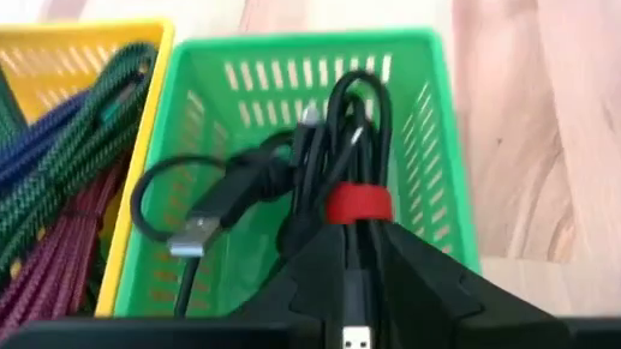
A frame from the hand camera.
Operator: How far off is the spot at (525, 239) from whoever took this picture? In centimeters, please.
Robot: 17 centimeters.
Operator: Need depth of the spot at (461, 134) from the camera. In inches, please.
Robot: 8 inches.
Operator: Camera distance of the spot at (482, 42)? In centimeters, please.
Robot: 22 centimeters.
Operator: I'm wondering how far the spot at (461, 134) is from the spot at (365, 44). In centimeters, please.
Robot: 8 centimeters.
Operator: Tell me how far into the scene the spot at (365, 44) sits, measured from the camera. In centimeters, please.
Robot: 16 centimeters.
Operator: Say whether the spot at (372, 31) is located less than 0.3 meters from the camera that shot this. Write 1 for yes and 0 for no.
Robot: 1
